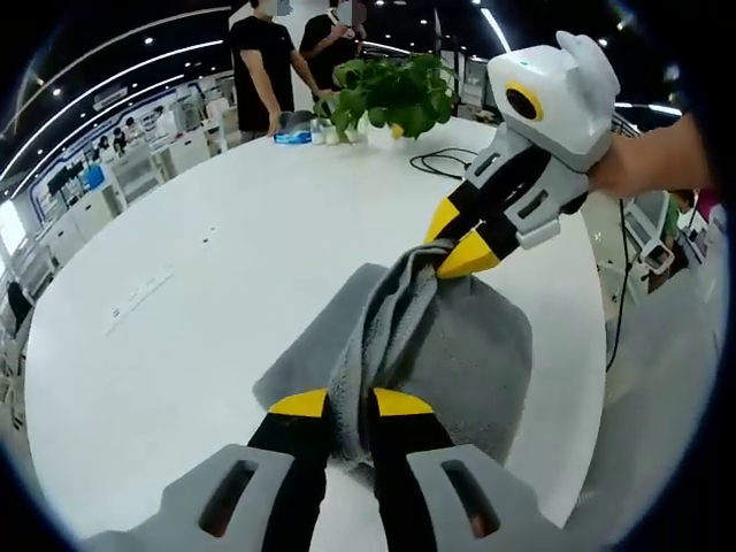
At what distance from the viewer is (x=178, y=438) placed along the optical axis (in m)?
0.14

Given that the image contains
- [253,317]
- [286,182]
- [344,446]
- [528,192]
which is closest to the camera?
[344,446]

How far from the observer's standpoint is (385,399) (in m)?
0.10

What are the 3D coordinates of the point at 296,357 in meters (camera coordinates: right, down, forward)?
(-0.053, 0.064, 0.191)

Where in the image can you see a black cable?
(443,161)

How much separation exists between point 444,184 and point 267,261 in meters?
0.38

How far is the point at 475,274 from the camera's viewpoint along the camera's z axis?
0.28 metres

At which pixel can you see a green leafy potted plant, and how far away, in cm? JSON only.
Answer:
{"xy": [391, 92], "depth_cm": 45.0}

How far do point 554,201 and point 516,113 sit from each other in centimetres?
6.3

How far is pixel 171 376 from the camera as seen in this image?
0.18m

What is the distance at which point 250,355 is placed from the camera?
207mm

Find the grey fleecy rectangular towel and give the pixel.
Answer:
[461, 351]

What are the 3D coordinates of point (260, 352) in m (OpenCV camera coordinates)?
(-0.094, 0.069, 0.210)

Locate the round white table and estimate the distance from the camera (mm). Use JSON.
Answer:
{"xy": [230, 265], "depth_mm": 296}

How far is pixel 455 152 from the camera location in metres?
0.64

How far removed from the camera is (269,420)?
7.4 cm

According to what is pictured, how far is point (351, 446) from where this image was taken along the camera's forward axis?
88 mm

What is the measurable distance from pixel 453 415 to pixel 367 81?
25.99 inches

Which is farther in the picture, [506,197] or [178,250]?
[178,250]

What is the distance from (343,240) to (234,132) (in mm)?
2594

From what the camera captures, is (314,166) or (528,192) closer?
(528,192)
